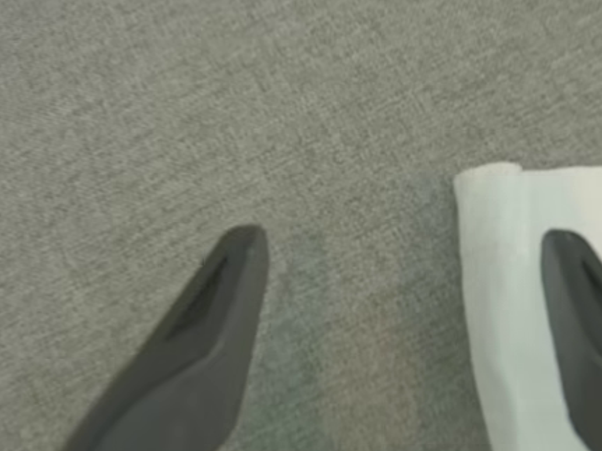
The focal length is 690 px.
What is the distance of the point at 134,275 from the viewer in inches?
5.58

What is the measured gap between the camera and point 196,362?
8.2cm

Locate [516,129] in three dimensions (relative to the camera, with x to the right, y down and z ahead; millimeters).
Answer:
(44, -20, 135)

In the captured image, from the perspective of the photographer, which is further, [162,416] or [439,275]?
[439,275]

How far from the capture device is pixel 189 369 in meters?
0.08

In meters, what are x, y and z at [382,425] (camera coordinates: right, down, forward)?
(0.015, 0.038, 0.129)

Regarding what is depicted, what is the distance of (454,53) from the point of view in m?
0.14

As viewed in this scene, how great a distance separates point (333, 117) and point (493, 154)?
0.111ft

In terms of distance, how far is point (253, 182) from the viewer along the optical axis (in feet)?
0.47

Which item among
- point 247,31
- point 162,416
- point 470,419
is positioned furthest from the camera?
point 247,31

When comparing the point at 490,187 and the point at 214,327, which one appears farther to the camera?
the point at 490,187

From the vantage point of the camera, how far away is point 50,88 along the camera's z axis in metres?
0.16

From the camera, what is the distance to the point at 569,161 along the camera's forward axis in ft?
0.43

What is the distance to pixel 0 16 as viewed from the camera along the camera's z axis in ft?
0.54

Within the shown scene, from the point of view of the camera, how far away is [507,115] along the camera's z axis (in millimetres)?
136

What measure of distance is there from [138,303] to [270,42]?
0.201ft

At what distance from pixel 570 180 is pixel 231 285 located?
74 millimetres

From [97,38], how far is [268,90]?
0.04 meters

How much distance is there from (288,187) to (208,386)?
6.3cm

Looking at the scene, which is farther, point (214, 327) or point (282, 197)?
point (282, 197)

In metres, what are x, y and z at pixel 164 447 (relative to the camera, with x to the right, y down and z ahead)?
(-0.015, 0.024, 0.076)

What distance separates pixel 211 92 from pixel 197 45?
12mm

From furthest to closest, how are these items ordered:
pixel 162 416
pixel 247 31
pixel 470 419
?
pixel 247 31 → pixel 470 419 → pixel 162 416
